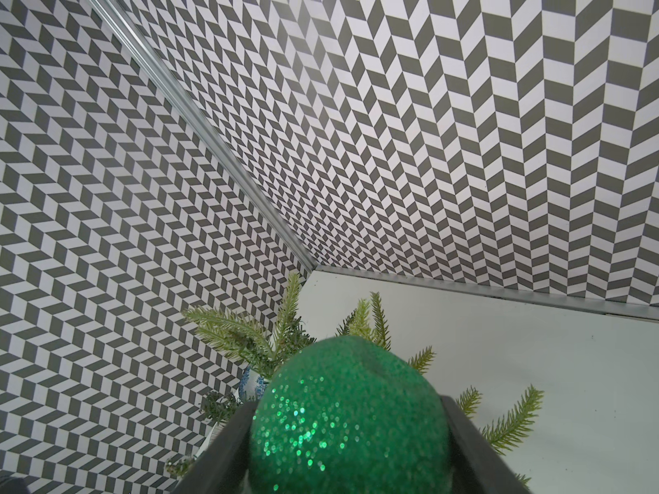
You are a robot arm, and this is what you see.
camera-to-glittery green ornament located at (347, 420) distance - 6.5 centimeters
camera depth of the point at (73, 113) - 48.6 centimeters
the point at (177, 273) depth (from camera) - 63.5 centimeters
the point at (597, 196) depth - 32.9 centimeters
